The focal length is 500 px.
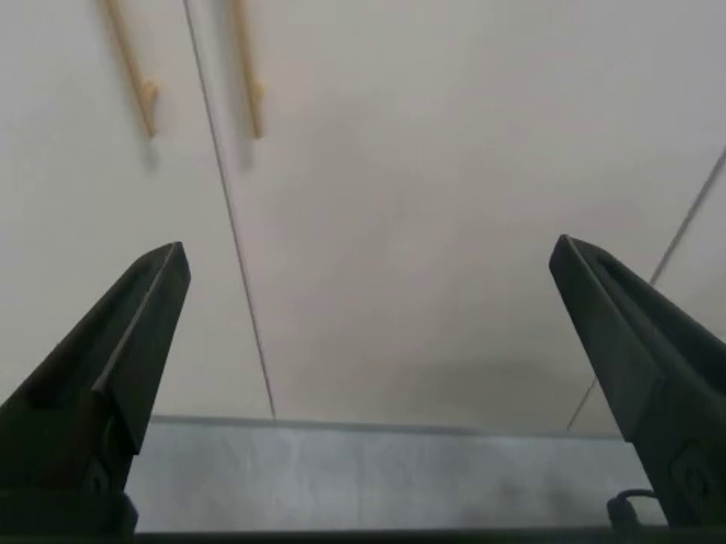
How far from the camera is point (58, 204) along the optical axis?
1.435 feet

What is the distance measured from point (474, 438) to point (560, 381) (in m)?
0.230

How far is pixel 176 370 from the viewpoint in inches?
24.54

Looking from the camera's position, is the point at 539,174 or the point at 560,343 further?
the point at 560,343

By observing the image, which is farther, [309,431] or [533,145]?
[309,431]

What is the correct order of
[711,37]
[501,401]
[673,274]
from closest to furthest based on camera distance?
1. [711,37]
2. [673,274]
3. [501,401]

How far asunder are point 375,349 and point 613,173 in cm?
31.1

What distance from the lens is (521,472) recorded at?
0.763 m

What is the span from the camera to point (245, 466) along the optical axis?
0.763 m

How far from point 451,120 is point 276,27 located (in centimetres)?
14.5

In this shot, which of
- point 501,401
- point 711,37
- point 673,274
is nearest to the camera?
point 711,37

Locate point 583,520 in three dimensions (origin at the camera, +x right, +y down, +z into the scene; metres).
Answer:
(0.316, 0.359, 0.716)

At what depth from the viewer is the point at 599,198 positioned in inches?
17.01

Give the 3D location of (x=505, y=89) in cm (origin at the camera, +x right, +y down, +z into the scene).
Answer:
(10.4, -13.4, 36.6)

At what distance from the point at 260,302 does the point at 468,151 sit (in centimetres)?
26.9

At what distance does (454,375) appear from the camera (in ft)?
2.042

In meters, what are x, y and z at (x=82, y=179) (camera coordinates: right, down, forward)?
(-0.249, -0.083, 0.420)

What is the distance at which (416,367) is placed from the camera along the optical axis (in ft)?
2.012

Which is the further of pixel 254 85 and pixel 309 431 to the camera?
pixel 309 431

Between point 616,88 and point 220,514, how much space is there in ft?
2.363

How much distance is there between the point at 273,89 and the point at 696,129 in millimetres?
324

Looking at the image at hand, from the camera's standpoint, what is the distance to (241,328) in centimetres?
56.1

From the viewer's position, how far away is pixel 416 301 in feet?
1.725
